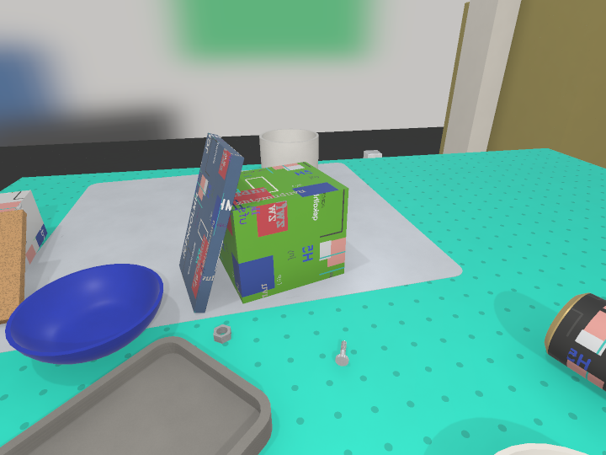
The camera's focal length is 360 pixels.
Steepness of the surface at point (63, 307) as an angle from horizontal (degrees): 47 degrees
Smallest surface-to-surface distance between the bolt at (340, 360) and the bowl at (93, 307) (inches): 5.5 inches
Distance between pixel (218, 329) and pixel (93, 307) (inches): 4.6 inches
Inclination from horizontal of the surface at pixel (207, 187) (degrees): 70 degrees
